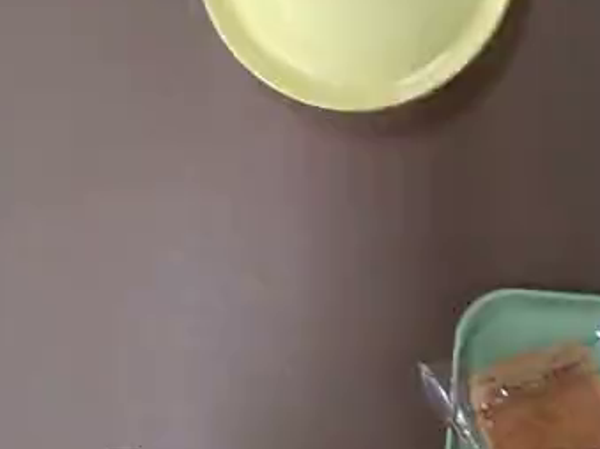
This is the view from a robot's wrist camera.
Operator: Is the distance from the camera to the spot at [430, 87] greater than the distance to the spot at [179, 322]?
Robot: No.
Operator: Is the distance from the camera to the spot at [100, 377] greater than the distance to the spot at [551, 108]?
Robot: Yes.
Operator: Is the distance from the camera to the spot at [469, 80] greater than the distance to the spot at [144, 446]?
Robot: No.
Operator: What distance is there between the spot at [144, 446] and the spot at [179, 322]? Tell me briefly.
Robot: About 3.7 in, straight-line.
